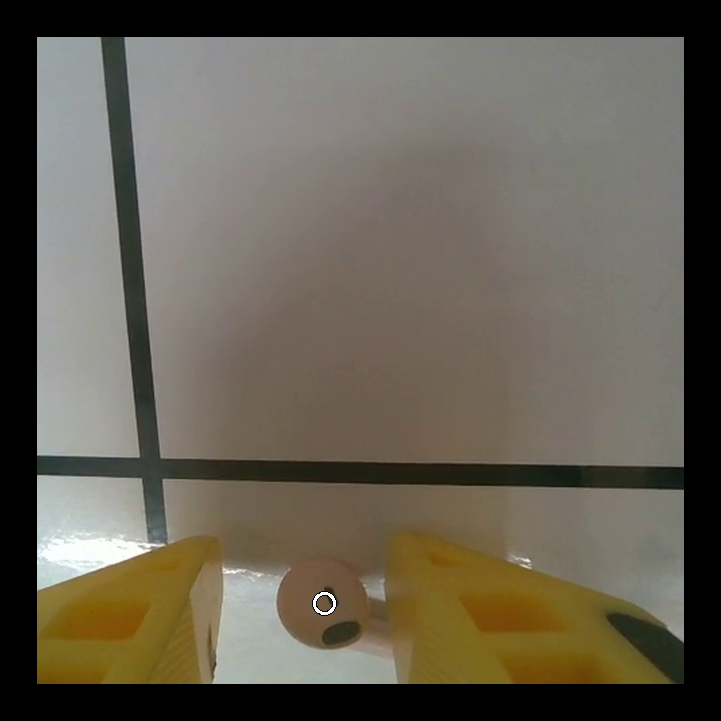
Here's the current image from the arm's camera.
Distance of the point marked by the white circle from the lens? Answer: 9.0 centimetres.
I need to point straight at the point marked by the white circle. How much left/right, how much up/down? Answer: Right by 0.4 centimetres, down by 0.4 centimetres.
